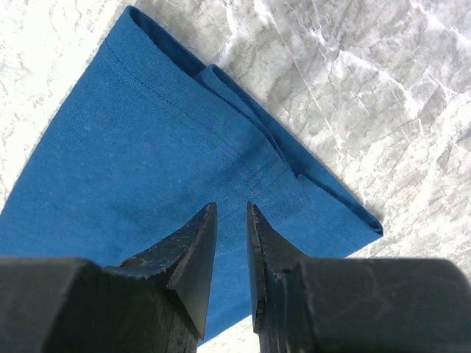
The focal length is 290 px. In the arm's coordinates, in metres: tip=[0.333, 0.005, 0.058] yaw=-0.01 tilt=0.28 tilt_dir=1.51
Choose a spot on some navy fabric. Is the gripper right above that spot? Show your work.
Navy fabric: at (156, 136)
Going straight down, the gripper lands at: (232, 171)
Gap right in the picture ~ -0.044 m
Gap up in the picture ~ 0.024 m
Picture right, in the arm's axes = (cos(yaw), sin(yaw)) = (cos(-0.01), sin(-0.01)) = (1.000, -0.010)
Picture up, in the arm's axes = (-sin(yaw), cos(yaw)) = (0.010, 1.000)
Move = gap right * picture right + gap up * picture up = -0.044 * (1.000, -0.010) + 0.024 * (0.010, 1.000) = (-0.044, 0.024) m
Target = tip + move = (0.333, 0.005) + (-0.044, 0.024) = (0.289, 0.029) m
Distance to move = sqrt((-0.044)**2 + 0.024**2) = 0.050 m
Lined up (within 0.02 m)? 0.050 >= 0.02, so no
